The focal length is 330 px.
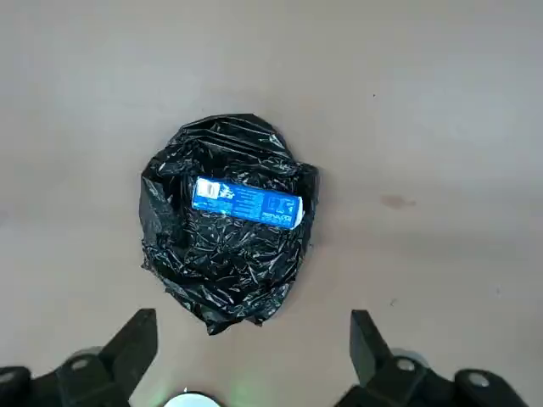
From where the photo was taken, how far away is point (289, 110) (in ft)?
1.902

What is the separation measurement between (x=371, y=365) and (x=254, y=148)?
1.573 feet

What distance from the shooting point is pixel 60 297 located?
67.7cm

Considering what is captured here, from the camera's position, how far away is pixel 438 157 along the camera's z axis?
0.587 metres

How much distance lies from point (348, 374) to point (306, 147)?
0.479 m

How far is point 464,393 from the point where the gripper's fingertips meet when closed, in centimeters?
9.1

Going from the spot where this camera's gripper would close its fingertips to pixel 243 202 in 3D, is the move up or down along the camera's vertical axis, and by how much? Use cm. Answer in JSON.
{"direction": "up", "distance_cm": 6.1}

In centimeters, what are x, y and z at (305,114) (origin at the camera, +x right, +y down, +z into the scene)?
(5.8, -16.6, 58.0)

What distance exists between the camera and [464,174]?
592 millimetres

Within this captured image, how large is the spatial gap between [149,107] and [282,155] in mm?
255

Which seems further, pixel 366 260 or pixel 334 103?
pixel 366 260

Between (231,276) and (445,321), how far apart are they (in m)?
0.437

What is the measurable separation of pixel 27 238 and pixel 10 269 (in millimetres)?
80

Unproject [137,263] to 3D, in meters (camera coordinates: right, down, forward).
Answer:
(-0.269, 0.110, 0.655)

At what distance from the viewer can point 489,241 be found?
2.024 ft

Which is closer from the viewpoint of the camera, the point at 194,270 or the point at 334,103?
the point at 334,103

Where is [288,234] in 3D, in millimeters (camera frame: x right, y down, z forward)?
(28, 49, 610)

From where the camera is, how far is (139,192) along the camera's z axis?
2.041ft

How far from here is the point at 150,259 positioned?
621mm

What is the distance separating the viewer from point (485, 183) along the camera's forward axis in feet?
1.950

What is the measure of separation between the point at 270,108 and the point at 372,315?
448 mm

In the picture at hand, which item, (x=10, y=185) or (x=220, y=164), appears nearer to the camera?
(x=220, y=164)

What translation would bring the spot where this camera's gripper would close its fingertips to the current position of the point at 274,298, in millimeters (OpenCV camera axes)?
(11, 110, 432)

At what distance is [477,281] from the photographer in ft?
2.081

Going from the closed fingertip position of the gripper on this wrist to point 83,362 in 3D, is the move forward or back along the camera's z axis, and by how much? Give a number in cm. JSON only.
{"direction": "back", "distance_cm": 5.9}
